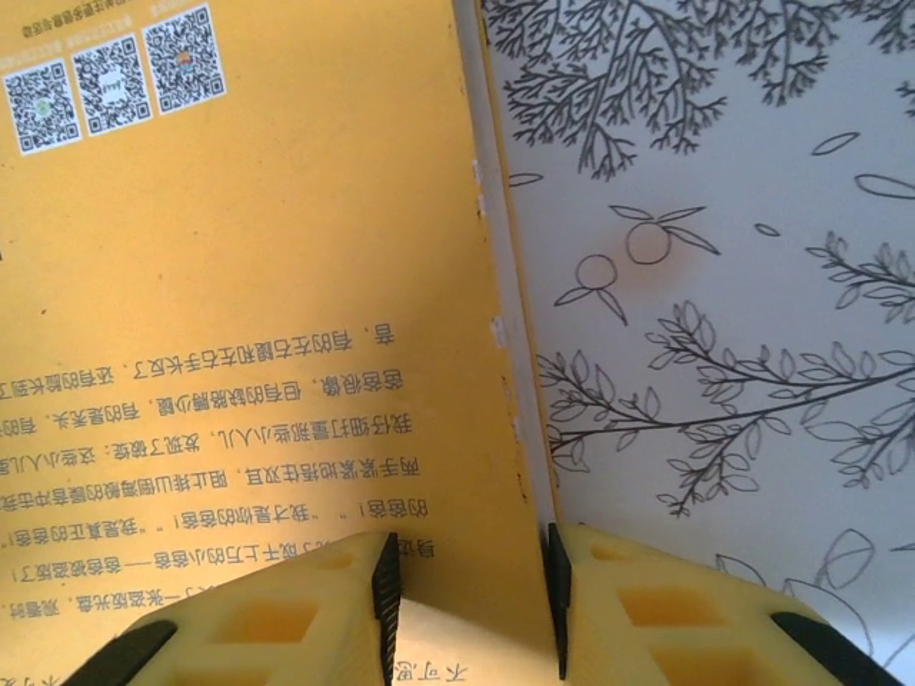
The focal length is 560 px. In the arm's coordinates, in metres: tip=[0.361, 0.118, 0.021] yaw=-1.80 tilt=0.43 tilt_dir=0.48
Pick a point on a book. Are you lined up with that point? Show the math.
Book: pixel (265, 363)
Where the gripper would land: (468, 555)
Offset right in the picture ~ -0.033 m
Offset up in the picture ~ 0.032 m
Picture right, in the arm's axes = (cos(yaw), sin(yaw)) = (cos(-1.80), sin(-1.80)) = (-0.227, -0.974)
Picture up, in the arm's axes = (-sin(yaw), cos(yaw)) = (0.974, -0.227)
Move = offset right * picture right + offset up * picture up = -0.033 * (-0.227, -0.974) + 0.032 * (0.974, -0.227) = (0.039, 0.025) m
Goal = tip + move = (0.361, 0.118) + (0.039, 0.025) = (0.400, 0.143) m
Distance to move = sqrt(0.039**2 + 0.025**2) = 0.046 m
Lined up (within 0.02 m)? 0.046 >= 0.02, so no
